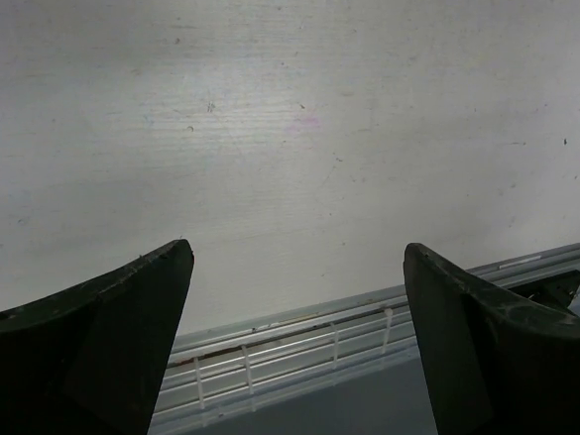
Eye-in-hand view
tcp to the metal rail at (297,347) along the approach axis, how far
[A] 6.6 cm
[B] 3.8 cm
A
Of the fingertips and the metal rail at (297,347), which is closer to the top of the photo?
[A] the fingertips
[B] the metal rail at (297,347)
A
